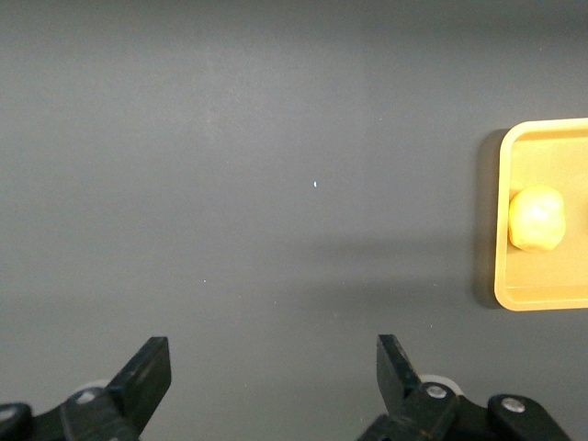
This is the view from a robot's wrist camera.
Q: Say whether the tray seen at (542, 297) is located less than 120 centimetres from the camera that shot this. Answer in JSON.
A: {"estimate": true}
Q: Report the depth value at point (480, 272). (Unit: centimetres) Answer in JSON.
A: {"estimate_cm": 52.4}
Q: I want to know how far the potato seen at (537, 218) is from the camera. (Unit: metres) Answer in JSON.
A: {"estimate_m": 0.456}
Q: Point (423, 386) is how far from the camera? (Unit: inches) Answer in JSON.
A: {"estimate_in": 4.4}
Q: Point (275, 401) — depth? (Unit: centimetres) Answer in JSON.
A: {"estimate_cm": 56.7}
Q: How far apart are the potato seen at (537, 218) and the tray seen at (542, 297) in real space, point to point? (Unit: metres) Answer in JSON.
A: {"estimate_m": 0.136}
